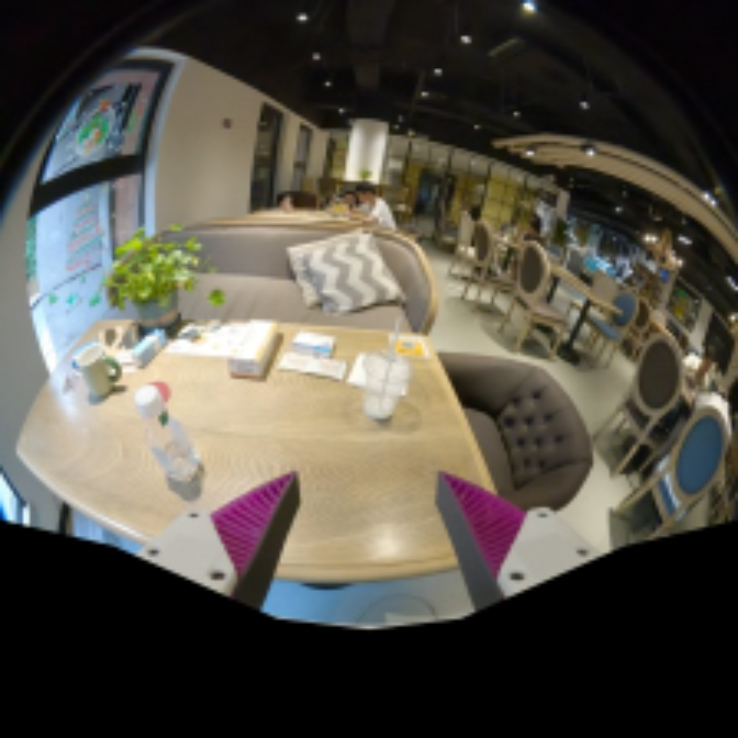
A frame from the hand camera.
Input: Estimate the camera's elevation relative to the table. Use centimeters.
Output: 39.7
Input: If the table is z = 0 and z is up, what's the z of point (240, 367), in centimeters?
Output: 2.6
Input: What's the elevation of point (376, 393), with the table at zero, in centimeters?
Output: 5.9
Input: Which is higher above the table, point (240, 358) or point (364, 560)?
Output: point (240, 358)
